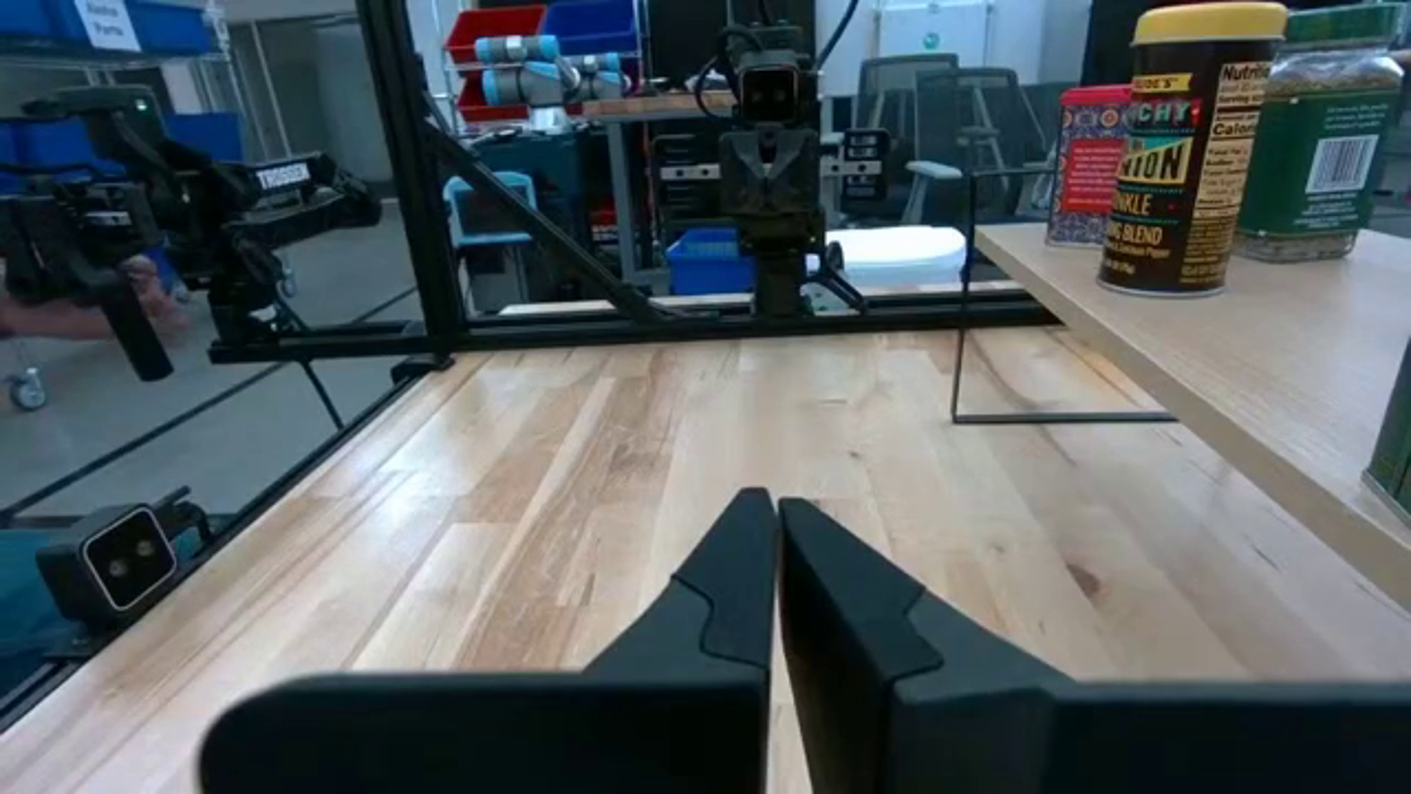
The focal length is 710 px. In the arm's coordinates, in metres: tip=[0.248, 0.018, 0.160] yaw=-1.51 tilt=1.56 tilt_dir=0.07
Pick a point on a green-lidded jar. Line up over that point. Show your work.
Green-lidded jar: pixel (1334, 78)
Going straight down, the gripper lands: below the picture
Gap right in the picture: about 0.263 m
Gap up in the picture: about 0.242 m
Picture right, in the arm's axes = (cos(yaw), sin(yaw)) = (cos(-1.51), sin(-1.51)) = (0.061, -0.998)
Picture up, in the arm's axes = (-sin(yaw), cos(yaw)) = (0.998, 0.061)
Move = gap right * picture right + gap up * picture up = 0.263 * (0.061, -0.998) + 0.242 * (0.998, 0.061) = (0.258, -0.248) m
New position = tip + move = (0.248, 0.018) + (0.258, -0.248) = (0.506, -0.230) m
Distance to move = sqrt(0.258^2 + (-0.248)^2) = 0.358 m
Lined up before moving (within 0.02 m)? 0.358 >= 0.02, so no
